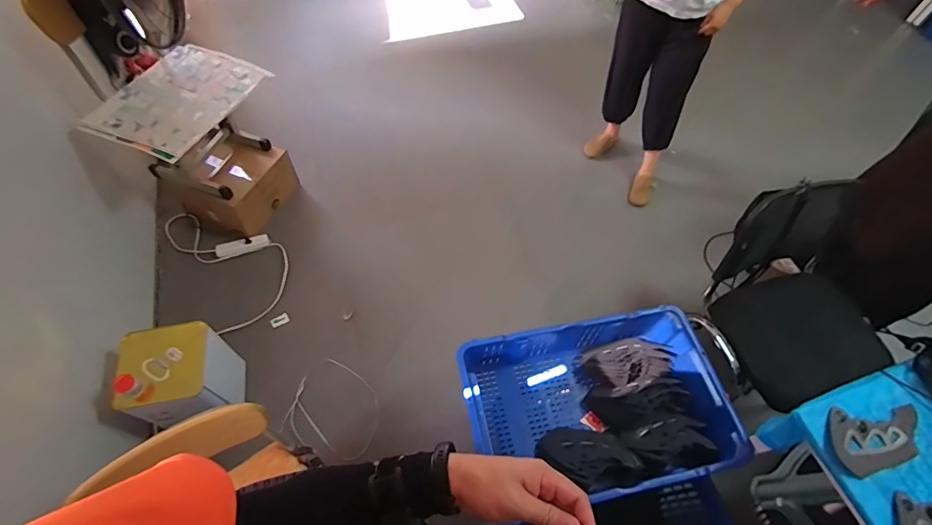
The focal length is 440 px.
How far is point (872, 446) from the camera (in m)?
0.90
